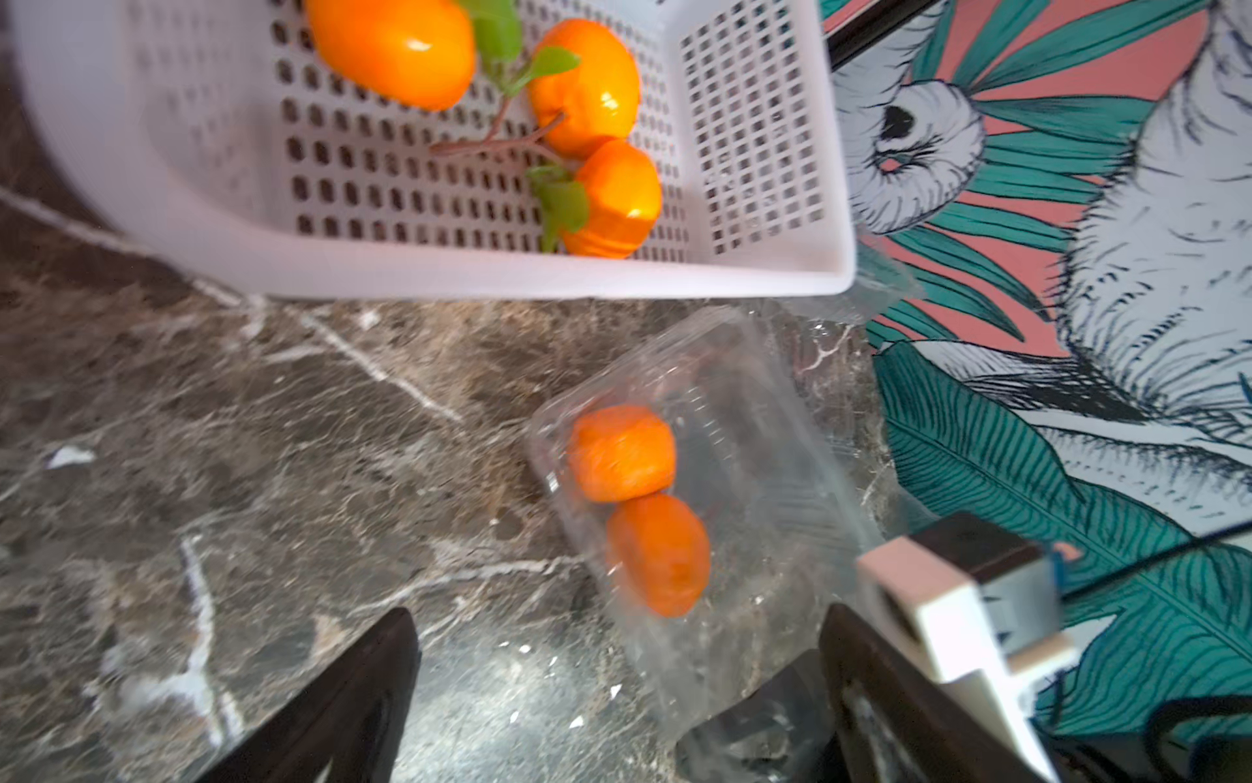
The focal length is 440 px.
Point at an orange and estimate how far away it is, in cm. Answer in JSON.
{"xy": [398, 44], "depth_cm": 16.8}
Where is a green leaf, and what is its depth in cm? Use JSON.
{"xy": [1110, 28], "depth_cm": 41.3}
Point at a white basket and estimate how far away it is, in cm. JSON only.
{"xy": [271, 175], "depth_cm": 18.0}
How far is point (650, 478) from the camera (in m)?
0.229
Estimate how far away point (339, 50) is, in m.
0.169
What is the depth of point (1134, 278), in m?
0.434
